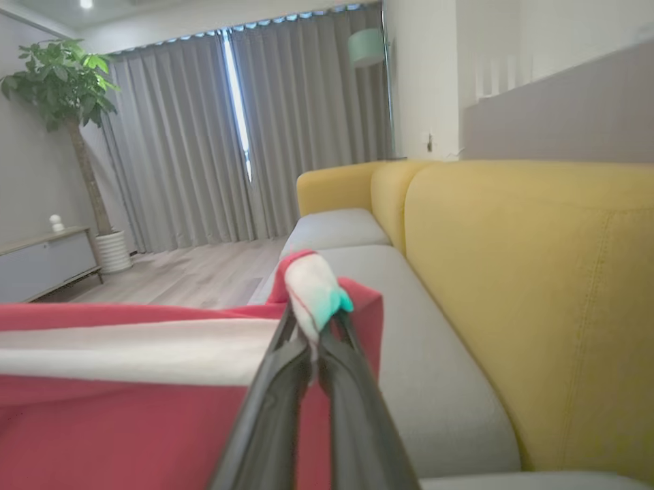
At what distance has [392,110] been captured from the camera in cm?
321.2

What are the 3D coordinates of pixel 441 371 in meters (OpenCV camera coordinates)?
(0.207, 0.230, 0.599)

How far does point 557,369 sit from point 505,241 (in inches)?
8.59

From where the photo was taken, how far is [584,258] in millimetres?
426

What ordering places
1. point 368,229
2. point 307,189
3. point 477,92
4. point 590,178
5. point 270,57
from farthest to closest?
point 270,57 → point 307,189 → point 368,229 → point 477,92 → point 590,178

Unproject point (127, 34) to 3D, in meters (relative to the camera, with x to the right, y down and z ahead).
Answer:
(-1.866, -1.972, 3.158)

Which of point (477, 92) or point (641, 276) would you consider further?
point (477, 92)

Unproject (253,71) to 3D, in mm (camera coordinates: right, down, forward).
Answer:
(-700, -1639, 3273)

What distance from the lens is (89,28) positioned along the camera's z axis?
314.2 centimetres

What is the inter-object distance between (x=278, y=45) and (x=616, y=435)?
358.5cm

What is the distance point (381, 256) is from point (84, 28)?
3743 millimetres

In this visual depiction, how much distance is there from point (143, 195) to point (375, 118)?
251.7cm

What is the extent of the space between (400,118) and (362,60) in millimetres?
545

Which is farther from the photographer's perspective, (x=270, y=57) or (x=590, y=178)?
(x=270, y=57)

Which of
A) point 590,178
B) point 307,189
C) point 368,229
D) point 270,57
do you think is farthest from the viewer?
point 270,57

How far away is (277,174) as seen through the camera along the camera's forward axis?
11.413 ft

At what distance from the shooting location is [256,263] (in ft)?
8.816

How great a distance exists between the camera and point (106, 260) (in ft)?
9.356

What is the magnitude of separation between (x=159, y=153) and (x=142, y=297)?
71.92 inches

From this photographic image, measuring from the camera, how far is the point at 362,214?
2.306 meters

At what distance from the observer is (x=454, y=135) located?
164.6cm

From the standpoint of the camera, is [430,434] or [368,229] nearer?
[430,434]

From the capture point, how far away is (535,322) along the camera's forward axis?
49.3 centimetres
